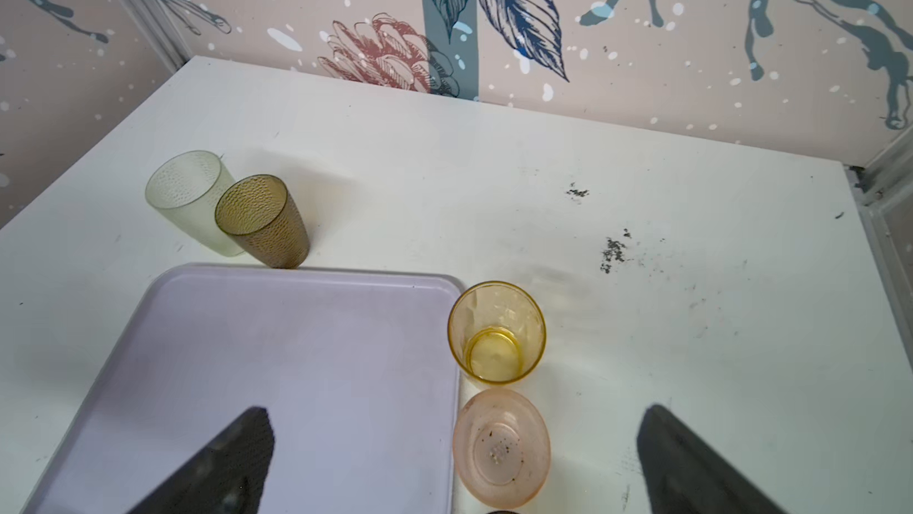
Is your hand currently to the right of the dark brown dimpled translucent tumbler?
yes
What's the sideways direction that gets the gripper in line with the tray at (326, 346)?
left
